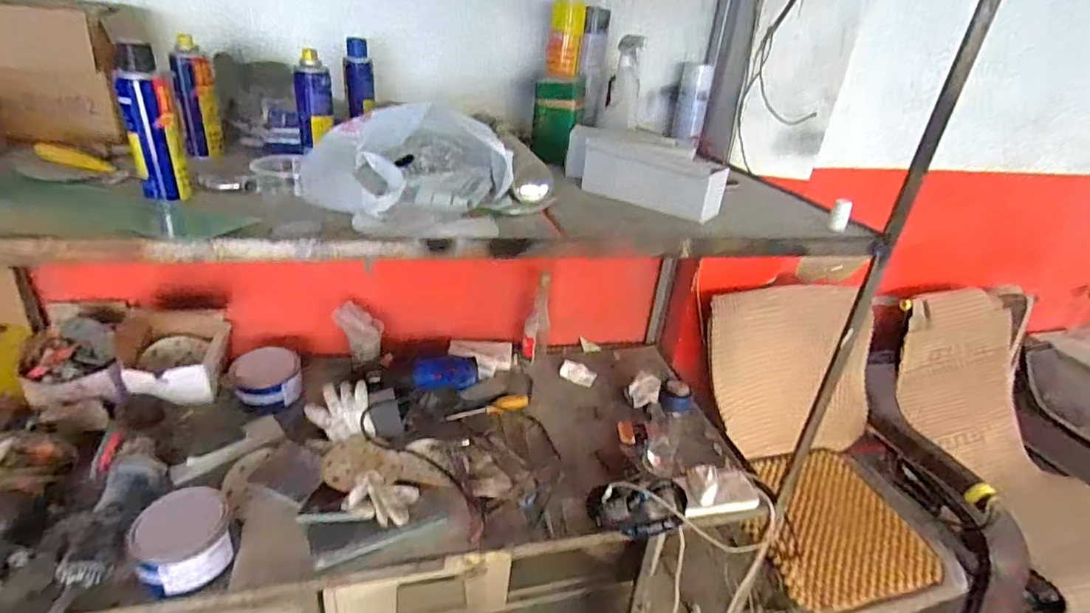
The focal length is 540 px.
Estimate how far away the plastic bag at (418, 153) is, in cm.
75.3
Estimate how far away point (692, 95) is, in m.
1.171
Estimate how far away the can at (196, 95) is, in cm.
78.1
